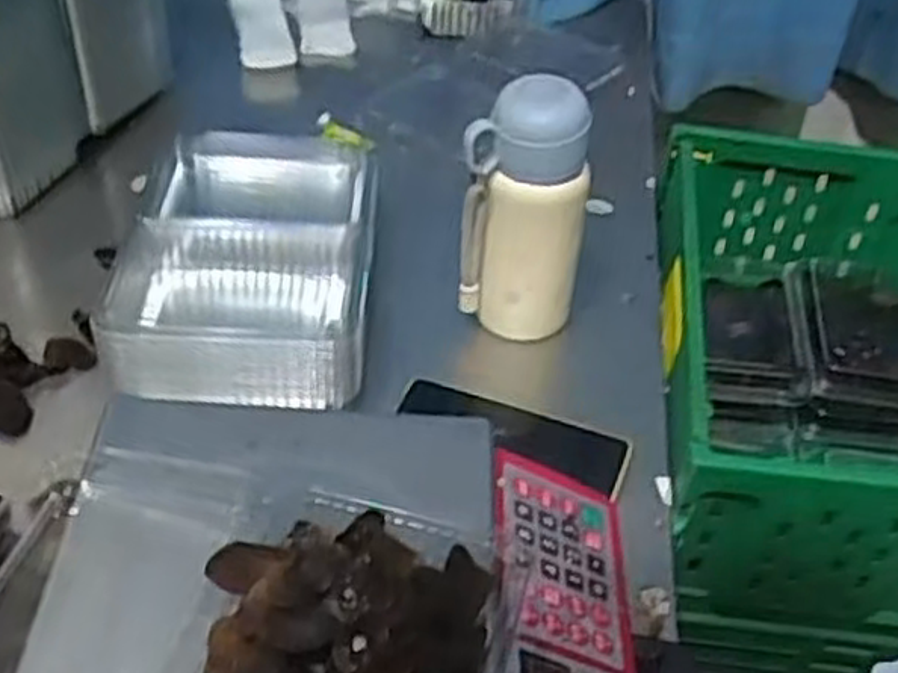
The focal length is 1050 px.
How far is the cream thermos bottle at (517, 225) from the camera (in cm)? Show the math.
Edge pixels: (530, 73), (522, 344)
Real size ≈ 19.4 cm
Size in the image = √((530 − 522)² + (344 − 73)²) = 271 px
Distance = focal length × real size / size in the image = 1050 × 19.4 / 271 = 75.2 cm
